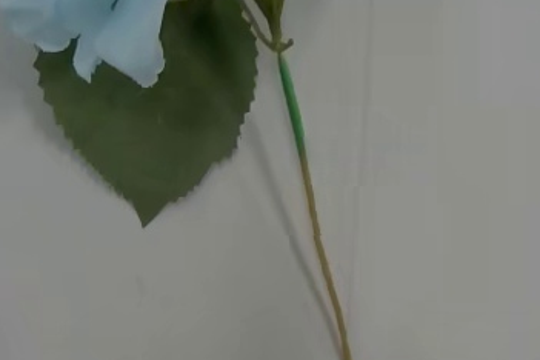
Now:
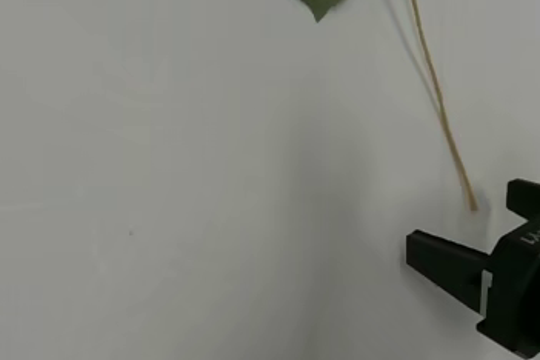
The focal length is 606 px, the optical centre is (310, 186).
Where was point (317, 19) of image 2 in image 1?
[144, 221]
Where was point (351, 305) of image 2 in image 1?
out of view
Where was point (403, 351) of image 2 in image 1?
out of view
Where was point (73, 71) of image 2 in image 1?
out of view
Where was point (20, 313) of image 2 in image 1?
out of view
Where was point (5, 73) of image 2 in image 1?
out of view
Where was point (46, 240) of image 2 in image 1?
out of view
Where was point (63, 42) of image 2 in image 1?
out of view
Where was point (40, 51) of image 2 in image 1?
out of view
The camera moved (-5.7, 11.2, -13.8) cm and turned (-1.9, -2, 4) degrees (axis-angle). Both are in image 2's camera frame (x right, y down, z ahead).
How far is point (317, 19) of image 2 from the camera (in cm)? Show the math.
Match in image 1: (144, 221)
Lens distortion: small
Corrected for the turn = (144, 221) rotated by (1.9, 2, -4) degrees = (169, 211)
Disparity in y = 211 - 19 = 192 px
Pixels from centre = 211 - 186 = 25 px
Depth = (focal length * move down - pixels from centre * move ahead) / disparity = (606 * 11.2 - 25 * (-13.8)) / 192 = (6787.2 - (-345)) / 192 = 7132.2 / 192 = 37.1 cm
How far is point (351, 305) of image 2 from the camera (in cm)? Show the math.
Match in image 1: out of view, so can't triangulate
Estimated depth: about 35.8 cm
